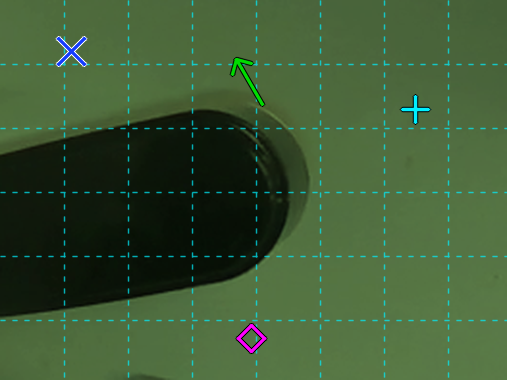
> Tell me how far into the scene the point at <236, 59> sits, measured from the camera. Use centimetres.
roughly 17 centimetres
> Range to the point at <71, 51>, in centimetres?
roughly 17 centimetres
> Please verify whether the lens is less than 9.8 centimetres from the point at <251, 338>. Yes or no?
no
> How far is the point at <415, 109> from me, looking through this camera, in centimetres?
roughly 17 centimetres
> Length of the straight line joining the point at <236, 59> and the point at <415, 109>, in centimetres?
roughly 4 centimetres
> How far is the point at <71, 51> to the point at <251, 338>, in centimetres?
roughly 8 centimetres
